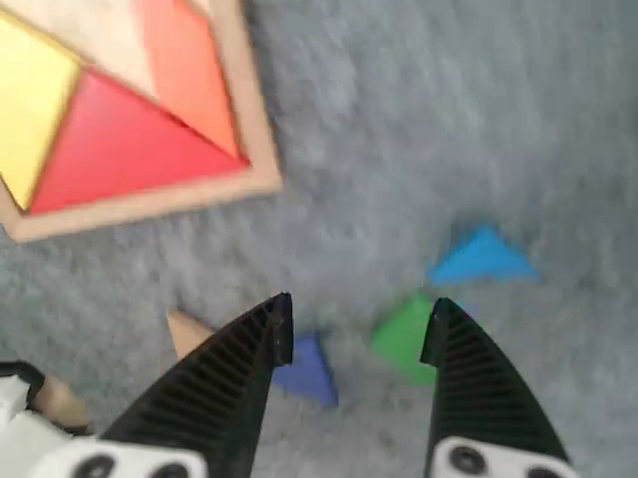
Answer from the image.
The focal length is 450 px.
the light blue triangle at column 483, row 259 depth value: 7.9 inches
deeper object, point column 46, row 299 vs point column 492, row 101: point column 46, row 299
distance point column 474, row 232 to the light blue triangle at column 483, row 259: 0.5 inches
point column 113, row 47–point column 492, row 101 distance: 5.7 inches
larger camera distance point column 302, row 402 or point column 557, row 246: point column 302, row 402
